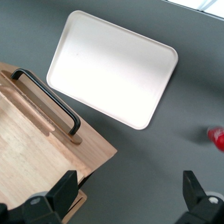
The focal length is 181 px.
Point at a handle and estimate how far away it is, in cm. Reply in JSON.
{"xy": [52, 97], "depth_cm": 31.9}
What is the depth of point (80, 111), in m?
0.600
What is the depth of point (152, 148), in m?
0.566
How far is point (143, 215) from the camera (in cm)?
58.4
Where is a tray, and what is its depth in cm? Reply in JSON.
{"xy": [111, 67], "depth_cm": 57.2}
